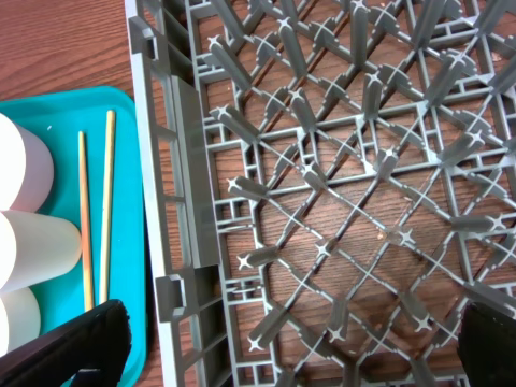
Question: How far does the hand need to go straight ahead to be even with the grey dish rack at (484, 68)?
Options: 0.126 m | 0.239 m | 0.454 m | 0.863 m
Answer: 0.239 m

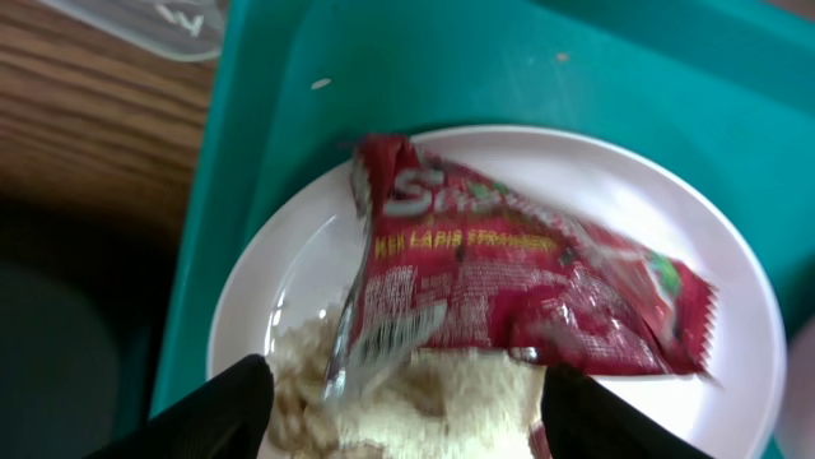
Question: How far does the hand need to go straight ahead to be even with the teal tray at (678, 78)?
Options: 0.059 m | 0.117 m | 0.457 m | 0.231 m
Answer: 0.059 m

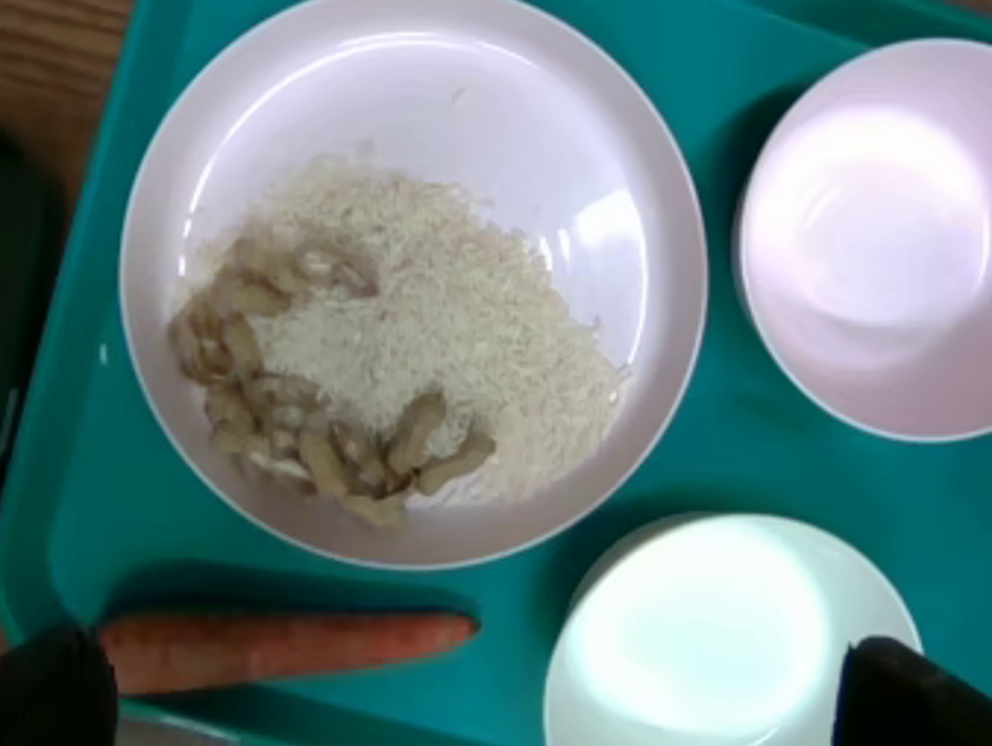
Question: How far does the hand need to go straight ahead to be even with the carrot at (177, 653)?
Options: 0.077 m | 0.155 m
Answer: 0.155 m

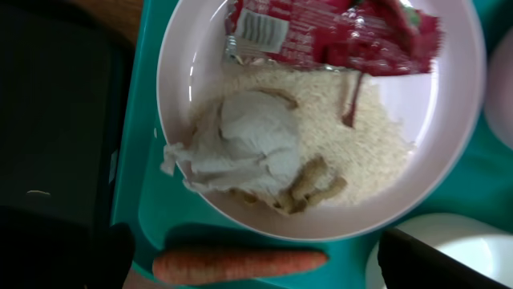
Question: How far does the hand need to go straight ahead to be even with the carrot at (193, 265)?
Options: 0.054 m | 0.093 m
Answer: 0.054 m

